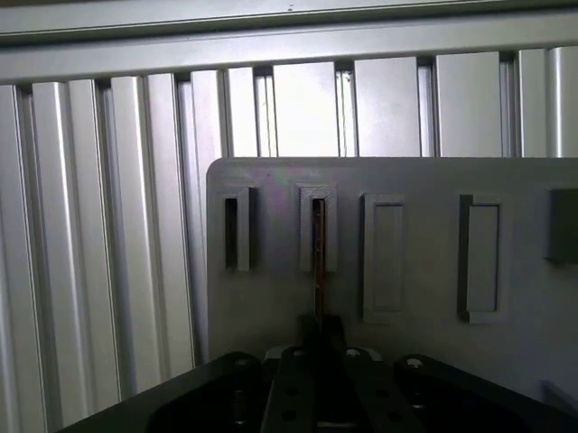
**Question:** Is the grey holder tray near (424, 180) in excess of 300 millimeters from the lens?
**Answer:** no

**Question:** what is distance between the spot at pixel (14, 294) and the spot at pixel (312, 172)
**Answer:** ~164 millimeters

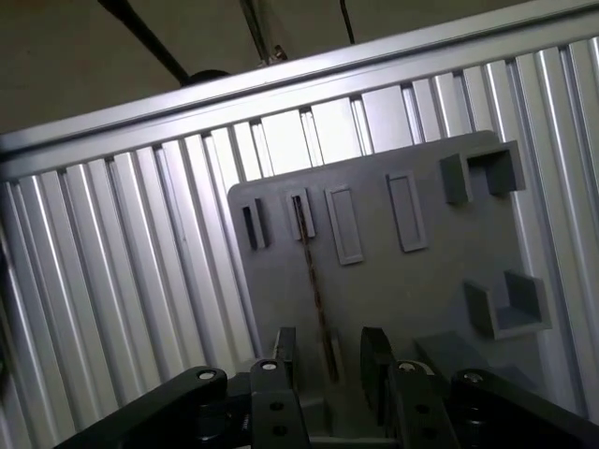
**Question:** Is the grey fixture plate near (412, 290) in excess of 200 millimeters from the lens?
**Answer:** yes

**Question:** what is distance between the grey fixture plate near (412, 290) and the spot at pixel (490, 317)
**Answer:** ~56 millimeters

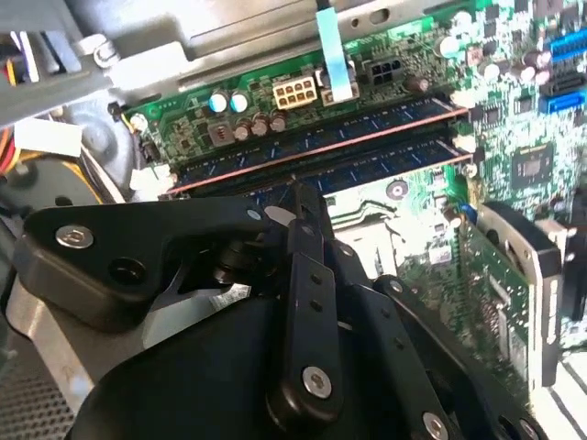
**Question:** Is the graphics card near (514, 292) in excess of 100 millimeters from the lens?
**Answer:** yes

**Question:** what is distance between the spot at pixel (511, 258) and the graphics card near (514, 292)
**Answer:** ~15 millimeters

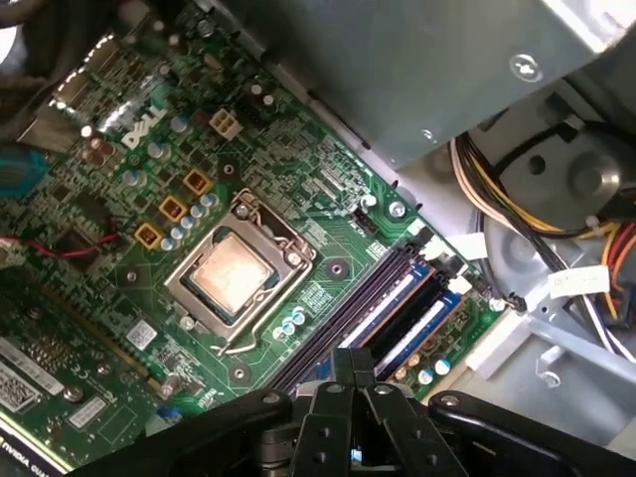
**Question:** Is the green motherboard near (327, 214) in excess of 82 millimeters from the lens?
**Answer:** yes

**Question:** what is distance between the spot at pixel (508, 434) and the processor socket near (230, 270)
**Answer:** ~141 millimeters

